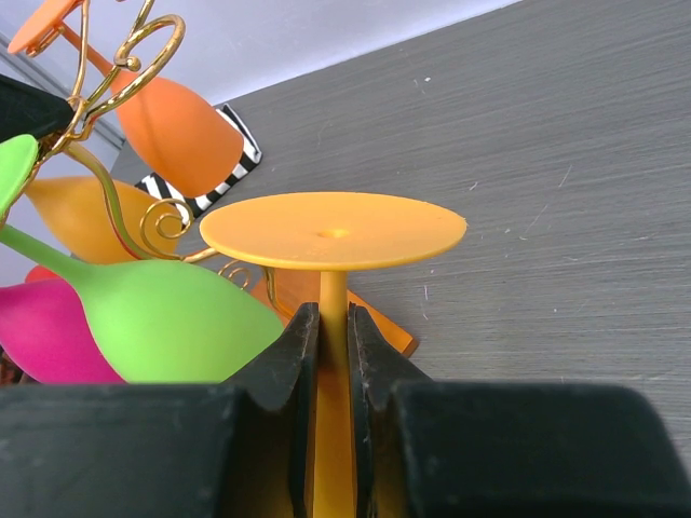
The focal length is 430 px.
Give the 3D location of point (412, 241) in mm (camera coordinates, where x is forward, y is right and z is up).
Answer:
(113, 20, 6)

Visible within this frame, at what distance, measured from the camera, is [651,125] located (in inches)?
16.32

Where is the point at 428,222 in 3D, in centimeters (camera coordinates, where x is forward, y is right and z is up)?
(12.6, 2.6, 1.2)

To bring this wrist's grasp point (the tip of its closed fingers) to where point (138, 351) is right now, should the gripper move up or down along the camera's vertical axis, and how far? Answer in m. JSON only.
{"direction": "down", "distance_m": 0.024}

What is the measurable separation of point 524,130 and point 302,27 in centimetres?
41.8

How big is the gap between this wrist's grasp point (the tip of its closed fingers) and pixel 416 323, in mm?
295

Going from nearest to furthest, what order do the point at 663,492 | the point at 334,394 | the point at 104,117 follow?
the point at 663,492 < the point at 334,394 < the point at 104,117

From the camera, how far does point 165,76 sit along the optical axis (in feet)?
2.69

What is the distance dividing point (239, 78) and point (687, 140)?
0.70 metres

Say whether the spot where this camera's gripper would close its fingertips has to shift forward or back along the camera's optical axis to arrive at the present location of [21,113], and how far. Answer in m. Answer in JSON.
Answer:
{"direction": "forward", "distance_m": 0.064}

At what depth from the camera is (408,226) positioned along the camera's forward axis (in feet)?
0.41

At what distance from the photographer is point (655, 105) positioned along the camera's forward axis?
0.42 meters

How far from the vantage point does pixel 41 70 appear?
2.755 feet

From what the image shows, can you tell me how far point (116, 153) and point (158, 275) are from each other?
93.1 centimetres

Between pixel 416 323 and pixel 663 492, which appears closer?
pixel 663 492

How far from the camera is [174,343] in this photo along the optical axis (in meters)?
0.21

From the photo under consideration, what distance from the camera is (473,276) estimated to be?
1.397ft

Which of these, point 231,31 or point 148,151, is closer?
point 148,151

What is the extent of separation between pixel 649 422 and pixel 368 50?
75.4cm

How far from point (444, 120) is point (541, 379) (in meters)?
0.34

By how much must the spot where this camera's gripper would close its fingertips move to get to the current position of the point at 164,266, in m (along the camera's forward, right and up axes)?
(0.077, -0.092, 0.017)

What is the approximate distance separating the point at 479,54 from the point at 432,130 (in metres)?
0.14

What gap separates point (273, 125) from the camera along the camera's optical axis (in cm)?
71.3

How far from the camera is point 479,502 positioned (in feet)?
0.10

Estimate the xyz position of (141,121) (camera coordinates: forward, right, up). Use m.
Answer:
(0.338, -0.159, 0.114)

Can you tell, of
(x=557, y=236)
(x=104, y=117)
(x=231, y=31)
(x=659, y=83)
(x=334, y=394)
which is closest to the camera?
(x=334, y=394)

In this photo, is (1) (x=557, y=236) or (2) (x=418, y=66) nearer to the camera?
(1) (x=557, y=236)
